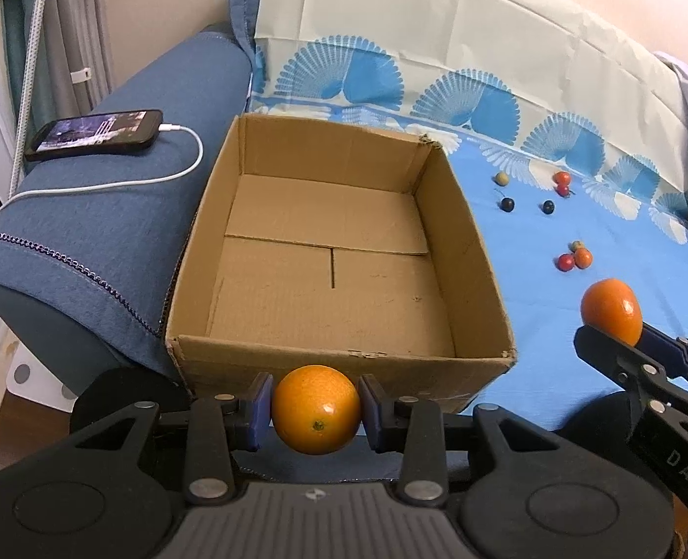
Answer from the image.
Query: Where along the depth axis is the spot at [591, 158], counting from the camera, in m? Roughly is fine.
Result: 0.79m
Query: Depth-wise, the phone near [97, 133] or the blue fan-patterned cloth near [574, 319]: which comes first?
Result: the phone
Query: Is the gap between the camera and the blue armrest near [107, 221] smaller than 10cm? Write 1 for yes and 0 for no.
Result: 0
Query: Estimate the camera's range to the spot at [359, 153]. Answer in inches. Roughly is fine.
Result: 20in
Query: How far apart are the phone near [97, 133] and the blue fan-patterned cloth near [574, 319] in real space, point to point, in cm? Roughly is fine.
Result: 70cm
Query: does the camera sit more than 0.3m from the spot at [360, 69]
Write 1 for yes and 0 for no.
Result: 1
